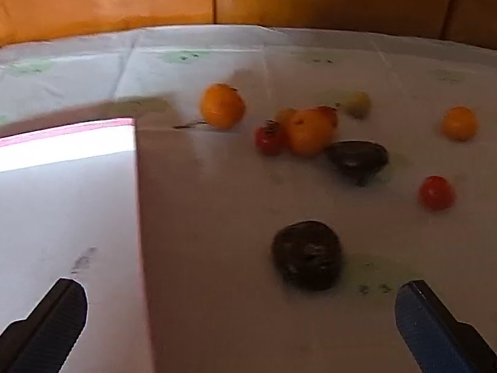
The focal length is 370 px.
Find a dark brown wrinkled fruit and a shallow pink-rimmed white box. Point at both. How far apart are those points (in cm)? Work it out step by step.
Dark brown wrinkled fruit: at (308, 256), depth ≈ 20.9 cm
Shallow pink-rimmed white box: at (12, 215), depth ≈ 24.3 cm
Difference in the image plane ≈ 21.3 cm
Depth difference = 24.3 - 20.9 = 3.4 cm
Distance = sqrt(difference in the image plane^2 + depth difference^2) = sqrt(21.3^2 + 3.4^2) = 21.6 cm
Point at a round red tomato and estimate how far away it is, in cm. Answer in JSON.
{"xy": [436, 193], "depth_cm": 26.4}
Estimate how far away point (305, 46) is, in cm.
46.7
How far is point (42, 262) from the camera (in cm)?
21.7
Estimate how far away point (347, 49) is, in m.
0.47
